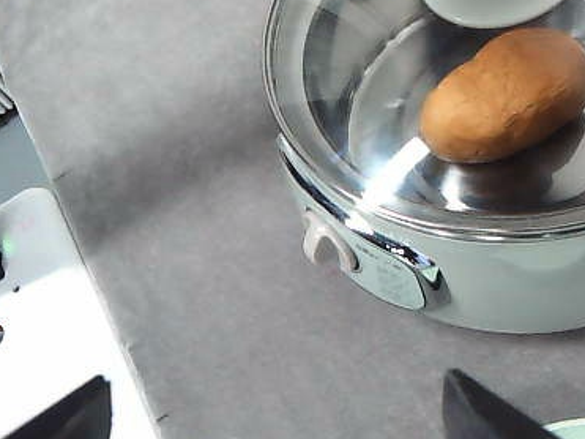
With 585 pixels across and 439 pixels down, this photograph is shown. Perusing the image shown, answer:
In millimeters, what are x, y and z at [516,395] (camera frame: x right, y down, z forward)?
(122, 96, 393)

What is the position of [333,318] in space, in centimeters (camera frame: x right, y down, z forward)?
(2.5, 6.1, 44.3)

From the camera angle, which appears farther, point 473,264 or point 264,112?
point 264,112

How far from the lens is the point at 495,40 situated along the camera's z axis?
37.8cm

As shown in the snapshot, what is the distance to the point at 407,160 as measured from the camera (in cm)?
43.4

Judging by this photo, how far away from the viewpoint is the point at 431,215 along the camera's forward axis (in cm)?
30.9

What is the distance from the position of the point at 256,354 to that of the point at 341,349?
54mm

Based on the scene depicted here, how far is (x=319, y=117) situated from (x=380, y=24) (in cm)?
10.8

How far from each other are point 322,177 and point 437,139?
86 mm

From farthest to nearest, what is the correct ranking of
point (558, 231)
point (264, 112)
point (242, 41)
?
point (242, 41)
point (264, 112)
point (558, 231)

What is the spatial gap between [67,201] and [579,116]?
14.41 inches

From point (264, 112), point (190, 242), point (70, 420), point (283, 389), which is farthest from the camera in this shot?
point (264, 112)

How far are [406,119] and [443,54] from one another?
0.172 feet

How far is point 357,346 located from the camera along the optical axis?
16.96 inches

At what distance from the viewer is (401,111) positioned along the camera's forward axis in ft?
1.480

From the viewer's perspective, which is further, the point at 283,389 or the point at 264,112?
the point at 264,112

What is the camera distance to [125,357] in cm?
47.1

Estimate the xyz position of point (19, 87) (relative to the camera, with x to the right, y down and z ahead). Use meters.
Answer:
(-0.239, -0.115, 0.621)

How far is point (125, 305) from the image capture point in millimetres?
489

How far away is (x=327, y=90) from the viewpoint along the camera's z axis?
0.414m

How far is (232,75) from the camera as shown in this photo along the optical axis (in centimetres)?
55.8

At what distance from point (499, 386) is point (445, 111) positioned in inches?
6.08

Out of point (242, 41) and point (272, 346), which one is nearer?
point (272, 346)
